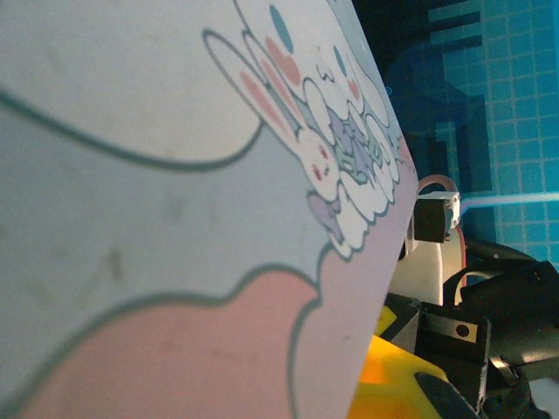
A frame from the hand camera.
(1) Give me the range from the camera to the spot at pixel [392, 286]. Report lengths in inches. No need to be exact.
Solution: Roughly 8 in
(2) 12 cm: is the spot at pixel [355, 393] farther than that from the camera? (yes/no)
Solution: No
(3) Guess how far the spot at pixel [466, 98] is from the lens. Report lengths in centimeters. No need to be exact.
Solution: Roughly 62 cm
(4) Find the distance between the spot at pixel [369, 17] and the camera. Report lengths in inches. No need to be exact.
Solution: Roughly 26 in
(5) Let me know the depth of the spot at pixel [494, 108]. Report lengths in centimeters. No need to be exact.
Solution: Roughly 61 cm
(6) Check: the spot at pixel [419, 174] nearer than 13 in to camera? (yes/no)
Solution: No
